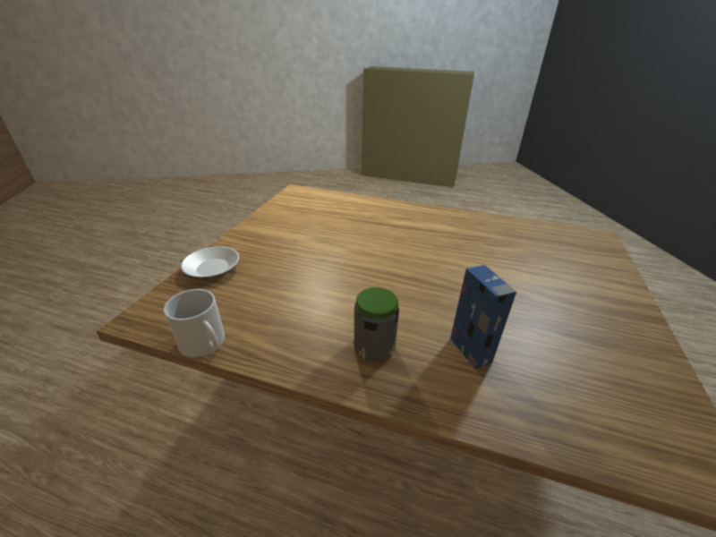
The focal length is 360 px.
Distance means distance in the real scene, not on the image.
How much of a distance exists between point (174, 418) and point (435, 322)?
3.664 ft

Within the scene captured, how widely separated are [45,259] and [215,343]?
2.281 metres

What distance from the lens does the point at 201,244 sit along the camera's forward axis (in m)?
2.385

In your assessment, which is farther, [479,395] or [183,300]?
[183,300]

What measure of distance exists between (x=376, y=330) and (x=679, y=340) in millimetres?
1872

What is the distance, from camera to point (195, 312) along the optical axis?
752 mm

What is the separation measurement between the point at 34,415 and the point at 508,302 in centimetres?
172.5

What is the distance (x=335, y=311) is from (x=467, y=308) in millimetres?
302

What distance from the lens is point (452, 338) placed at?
2.458 feet

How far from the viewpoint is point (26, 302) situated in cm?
187.4

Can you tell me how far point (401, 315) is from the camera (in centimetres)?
81.6

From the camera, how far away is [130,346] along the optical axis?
0.750 metres

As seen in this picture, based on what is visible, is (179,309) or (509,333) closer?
(179,309)

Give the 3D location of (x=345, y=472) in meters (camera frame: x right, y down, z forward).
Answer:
(-0.043, 0.681, 1.193)

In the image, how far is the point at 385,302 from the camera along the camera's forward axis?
2.150 ft

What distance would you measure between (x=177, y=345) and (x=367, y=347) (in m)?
0.378

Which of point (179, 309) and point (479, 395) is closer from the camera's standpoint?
point (479, 395)

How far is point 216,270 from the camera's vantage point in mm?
944

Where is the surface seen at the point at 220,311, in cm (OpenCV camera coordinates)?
(-31.6, 9.8, 82.0)

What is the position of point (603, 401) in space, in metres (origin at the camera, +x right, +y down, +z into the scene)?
(0.439, 0.237, 0.637)

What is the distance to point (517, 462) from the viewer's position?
55.4 cm
